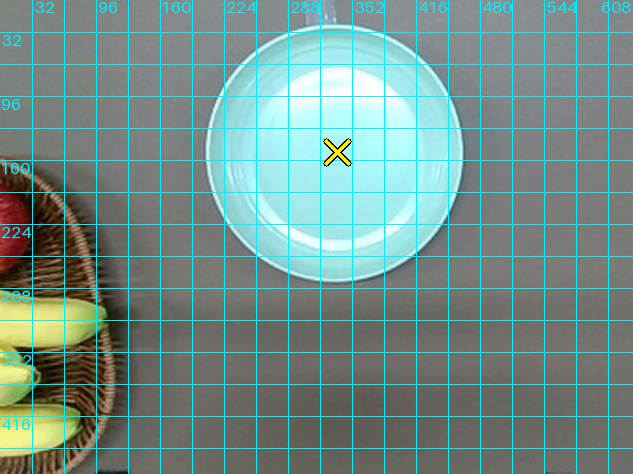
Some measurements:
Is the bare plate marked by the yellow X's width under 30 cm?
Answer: yes
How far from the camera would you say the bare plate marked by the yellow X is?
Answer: 55.2 cm
